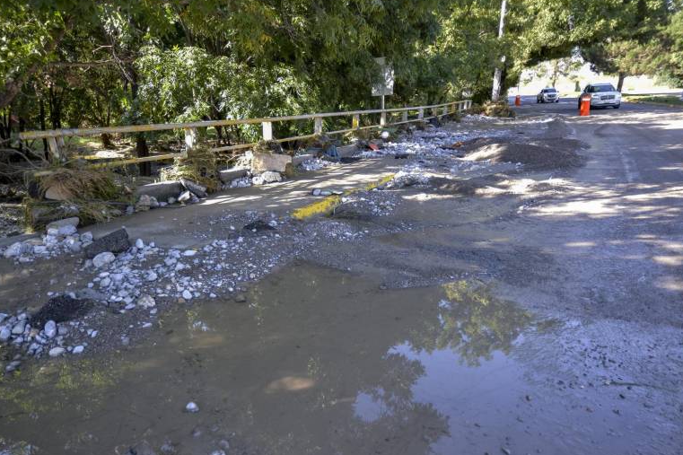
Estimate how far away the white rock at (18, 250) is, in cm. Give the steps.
Opposite edges: (4, 256), (29, 243)
Real size: about 32.0 cm
Size in pixels = sqrt((29 - 4)^2 + (256 - 243)^2) = 28 px
Focal length: about 450 px
Distance = focal length * real size / size in pixels = 450 * 32.0 / 28 = 514.3 cm
